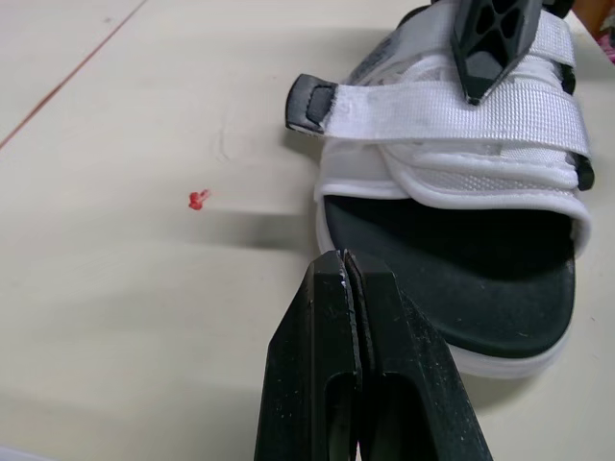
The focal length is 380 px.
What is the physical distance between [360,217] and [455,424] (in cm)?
9.9

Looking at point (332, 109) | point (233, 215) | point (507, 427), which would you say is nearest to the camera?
point (507, 427)

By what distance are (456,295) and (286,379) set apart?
0.281 feet

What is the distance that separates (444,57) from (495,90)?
0.023 metres

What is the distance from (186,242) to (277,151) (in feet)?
0.234

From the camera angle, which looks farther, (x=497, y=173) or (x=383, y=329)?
(x=497, y=173)

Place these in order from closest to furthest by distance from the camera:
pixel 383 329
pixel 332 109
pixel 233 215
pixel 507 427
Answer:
pixel 383 329, pixel 507 427, pixel 332 109, pixel 233 215

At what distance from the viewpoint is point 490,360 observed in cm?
11.9

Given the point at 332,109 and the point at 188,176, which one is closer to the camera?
the point at 332,109

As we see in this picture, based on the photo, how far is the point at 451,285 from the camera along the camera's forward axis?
5.00 inches

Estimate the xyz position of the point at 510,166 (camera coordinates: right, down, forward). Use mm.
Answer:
(64, -20, 119)

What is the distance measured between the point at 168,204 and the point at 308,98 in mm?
84

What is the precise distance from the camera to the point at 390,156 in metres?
0.137

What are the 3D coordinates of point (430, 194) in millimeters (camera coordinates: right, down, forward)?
(41, -12, 127)

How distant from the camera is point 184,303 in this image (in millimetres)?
148

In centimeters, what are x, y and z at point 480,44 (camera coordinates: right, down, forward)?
(5.8, -6.3, 12.7)

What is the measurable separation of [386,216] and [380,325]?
0.277ft

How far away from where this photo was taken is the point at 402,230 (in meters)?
0.139

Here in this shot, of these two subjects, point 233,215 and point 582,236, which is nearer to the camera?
point 582,236

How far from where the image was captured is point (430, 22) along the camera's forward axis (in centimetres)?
14.5

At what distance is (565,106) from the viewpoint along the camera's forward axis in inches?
4.99

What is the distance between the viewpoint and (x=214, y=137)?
8.38 inches

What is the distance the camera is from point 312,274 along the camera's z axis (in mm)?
77
